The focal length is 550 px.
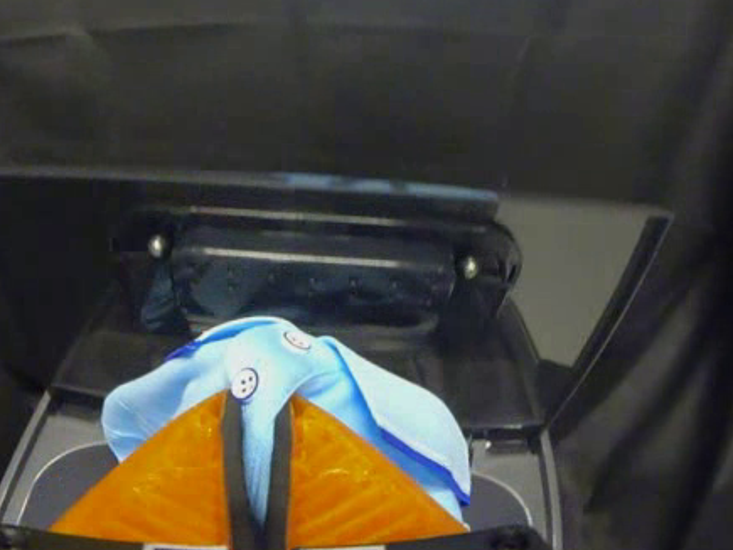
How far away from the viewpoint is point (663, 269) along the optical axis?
918mm

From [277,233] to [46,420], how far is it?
0.277 m

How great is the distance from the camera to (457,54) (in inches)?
25.70

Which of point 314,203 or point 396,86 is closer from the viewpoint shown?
point 314,203

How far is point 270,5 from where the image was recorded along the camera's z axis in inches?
23.92

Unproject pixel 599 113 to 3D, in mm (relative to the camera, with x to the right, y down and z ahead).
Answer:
(341, -242, 709)

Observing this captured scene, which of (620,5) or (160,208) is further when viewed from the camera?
(620,5)

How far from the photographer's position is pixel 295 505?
9.6 cm

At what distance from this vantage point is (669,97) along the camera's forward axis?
2.260 ft

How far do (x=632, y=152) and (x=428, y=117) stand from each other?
0.328 metres

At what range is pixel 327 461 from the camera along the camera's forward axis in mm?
113

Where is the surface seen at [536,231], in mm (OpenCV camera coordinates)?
(86, -22, 270)

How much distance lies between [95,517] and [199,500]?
0.020 metres

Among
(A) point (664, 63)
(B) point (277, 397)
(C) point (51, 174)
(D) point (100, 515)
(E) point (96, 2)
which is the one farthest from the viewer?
(A) point (664, 63)

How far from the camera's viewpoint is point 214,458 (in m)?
0.110

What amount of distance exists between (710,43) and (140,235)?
80.4 cm

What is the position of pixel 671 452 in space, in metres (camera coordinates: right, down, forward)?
(0.553, 0.386, 0.831)

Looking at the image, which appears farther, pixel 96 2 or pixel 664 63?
pixel 664 63

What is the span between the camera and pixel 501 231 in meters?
0.268

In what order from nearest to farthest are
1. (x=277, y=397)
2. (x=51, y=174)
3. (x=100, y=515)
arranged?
(x=100, y=515) < (x=277, y=397) < (x=51, y=174)

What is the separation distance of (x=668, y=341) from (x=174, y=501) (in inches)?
42.82

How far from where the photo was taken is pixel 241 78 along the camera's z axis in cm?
67.8

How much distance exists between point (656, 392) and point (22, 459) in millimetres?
1018
